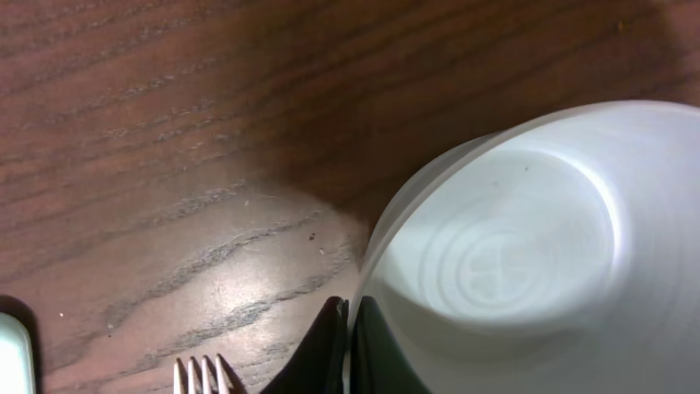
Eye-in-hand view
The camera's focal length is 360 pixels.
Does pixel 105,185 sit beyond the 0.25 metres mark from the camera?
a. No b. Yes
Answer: a
